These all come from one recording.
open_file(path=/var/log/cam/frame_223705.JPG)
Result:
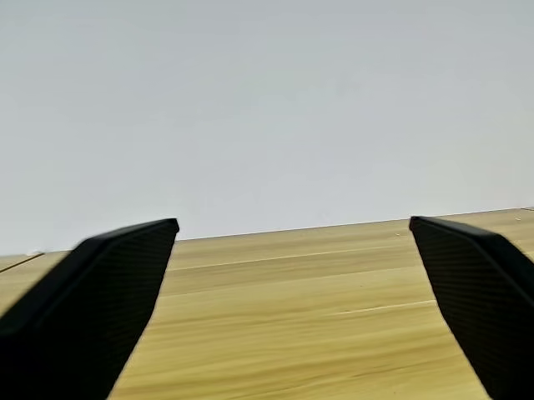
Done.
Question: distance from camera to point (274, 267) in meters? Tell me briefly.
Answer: 0.542 meters, roughly.

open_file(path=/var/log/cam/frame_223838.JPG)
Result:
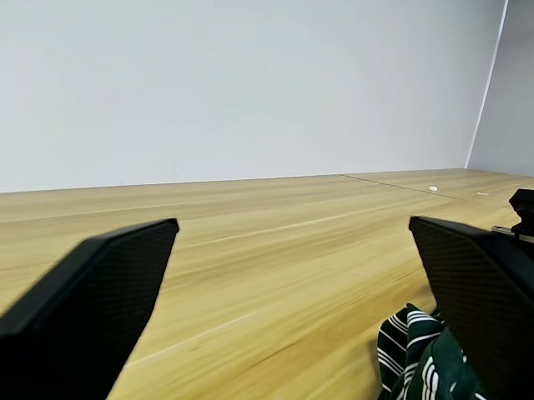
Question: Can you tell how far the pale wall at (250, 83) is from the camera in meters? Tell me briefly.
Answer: 0.805 meters or so.

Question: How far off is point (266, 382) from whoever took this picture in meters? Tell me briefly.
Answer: Somewhere near 0.206 meters.

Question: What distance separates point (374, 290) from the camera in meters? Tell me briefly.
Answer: Roughly 0.335 meters from the viewpoint.

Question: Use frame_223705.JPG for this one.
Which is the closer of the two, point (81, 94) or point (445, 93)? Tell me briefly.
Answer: Point (81, 94), I think.

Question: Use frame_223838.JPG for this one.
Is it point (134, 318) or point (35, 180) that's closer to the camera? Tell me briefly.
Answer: The closer one is point (134, 318).

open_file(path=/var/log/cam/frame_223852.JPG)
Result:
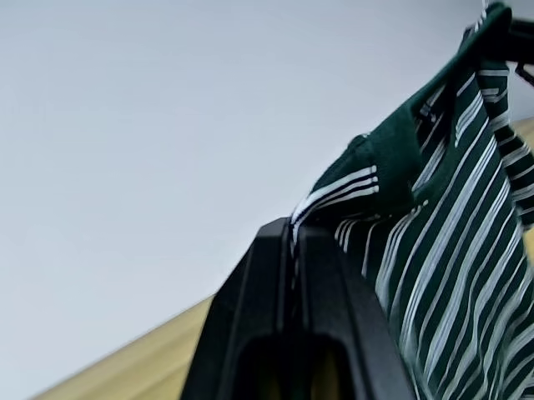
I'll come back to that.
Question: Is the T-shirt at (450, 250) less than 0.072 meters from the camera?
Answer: No.

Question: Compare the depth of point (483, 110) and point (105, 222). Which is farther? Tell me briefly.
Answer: Point (105, 222) is further away.

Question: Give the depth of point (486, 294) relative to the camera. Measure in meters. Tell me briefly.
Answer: 0.182 meters from the camera.

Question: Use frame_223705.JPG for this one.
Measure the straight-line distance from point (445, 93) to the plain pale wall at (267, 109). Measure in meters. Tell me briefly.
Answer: Looks like 0.500 meters.

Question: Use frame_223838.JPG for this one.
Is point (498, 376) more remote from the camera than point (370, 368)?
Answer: No.

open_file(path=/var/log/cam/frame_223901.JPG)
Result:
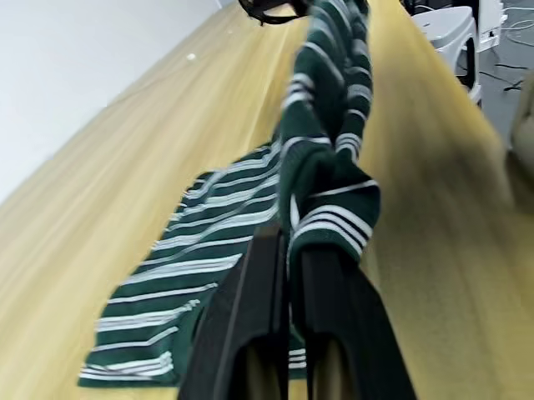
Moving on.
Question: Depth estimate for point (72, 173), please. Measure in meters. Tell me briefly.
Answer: Looks like 0.537 meters.

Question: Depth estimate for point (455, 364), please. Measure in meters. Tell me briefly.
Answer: It's about 0.115 meters away.

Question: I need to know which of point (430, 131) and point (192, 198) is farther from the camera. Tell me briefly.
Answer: That's point (192, 198).

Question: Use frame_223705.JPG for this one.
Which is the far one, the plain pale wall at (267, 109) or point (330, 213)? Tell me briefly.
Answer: It's point (330, 213).

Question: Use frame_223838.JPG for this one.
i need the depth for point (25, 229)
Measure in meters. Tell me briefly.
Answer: 0.429 meters.

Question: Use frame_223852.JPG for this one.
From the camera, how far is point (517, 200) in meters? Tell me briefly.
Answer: 0.233 meters from the camera.

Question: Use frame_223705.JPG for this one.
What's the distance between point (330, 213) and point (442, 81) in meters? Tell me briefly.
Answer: Close to 0.471 meters.

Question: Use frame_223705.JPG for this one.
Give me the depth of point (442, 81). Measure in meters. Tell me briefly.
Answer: 0.696 meters or so.

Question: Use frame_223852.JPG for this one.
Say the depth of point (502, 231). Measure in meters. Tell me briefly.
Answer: 0.184 meters from the camera.

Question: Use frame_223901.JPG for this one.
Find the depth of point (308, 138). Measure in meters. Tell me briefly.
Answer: Roughly 0.083 meters from the viewpoint.

